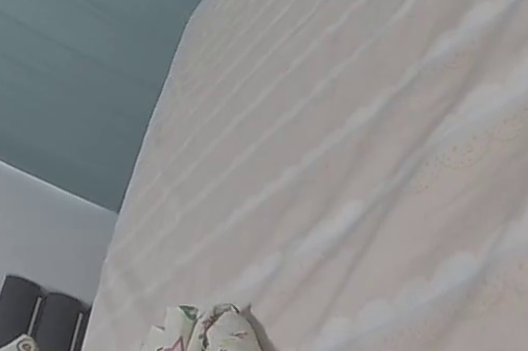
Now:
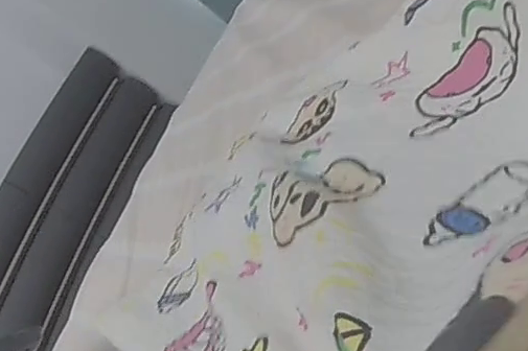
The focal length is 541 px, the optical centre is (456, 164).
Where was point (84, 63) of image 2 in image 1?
[7, 289]
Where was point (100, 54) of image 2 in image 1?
[20, 279]
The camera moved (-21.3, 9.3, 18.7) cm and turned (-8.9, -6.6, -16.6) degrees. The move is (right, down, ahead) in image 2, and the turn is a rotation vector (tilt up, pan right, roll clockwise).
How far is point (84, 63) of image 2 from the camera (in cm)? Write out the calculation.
Same point in image 1: (7, 289)
Lens distortion: too large to triangulate
Depth: about 173.3 cm
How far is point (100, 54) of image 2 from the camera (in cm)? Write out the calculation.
Same point in image 1: (20, 279)
Lens distortion: too large to triangulate
Depth: about 178.6 cm
